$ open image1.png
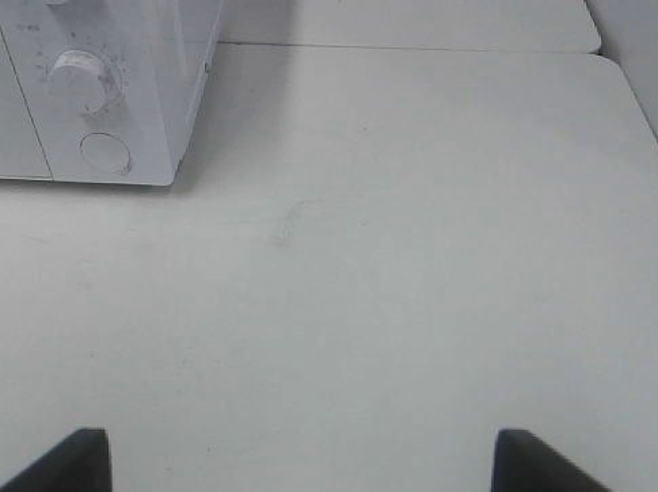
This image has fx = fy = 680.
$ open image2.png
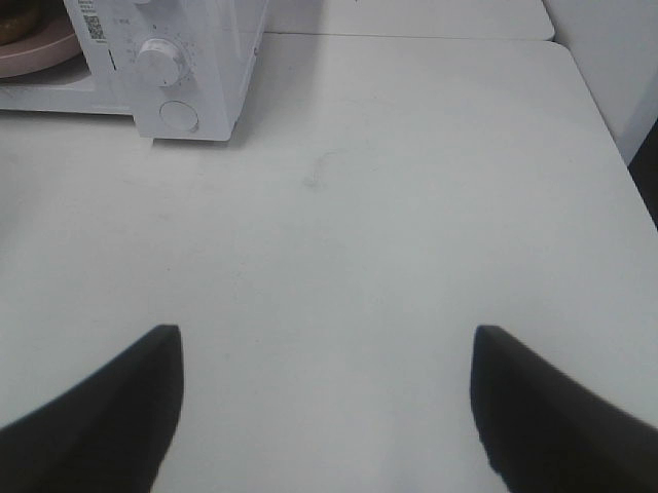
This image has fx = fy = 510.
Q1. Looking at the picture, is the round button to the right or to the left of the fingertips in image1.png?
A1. Left.

